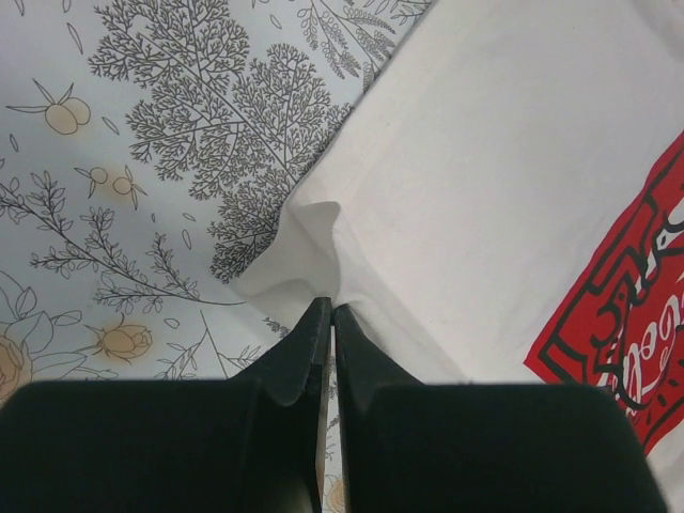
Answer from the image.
35 millimeters — is the spot at (275, 371) closer than that to the camera?
no

120 millimeters — is the spot at (83, 155) closer than that to the camera?
no

100 millimeters — is the spot at (530, 321) closer than that to the camera?
no

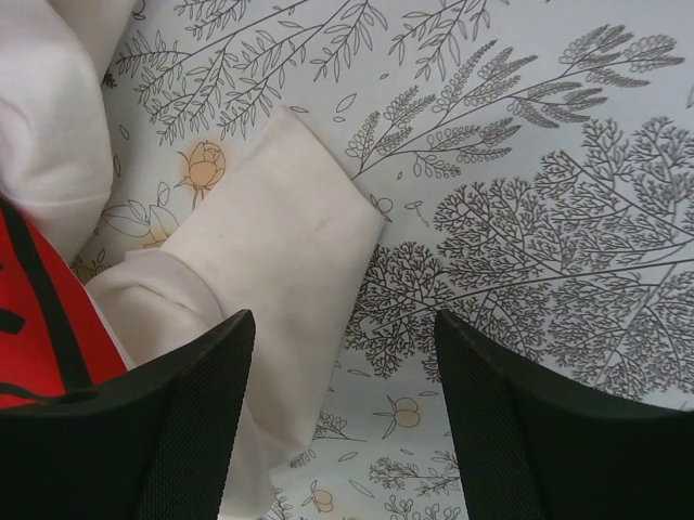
200 millimeters — is the spot at (525, 199) closer than that to the camera?
yes

71 millimeters — is the spot at (9, 215) closer than that to the camera?
no

67 millimeters — is the spot at (406, 168) closer than that to the camera?
no

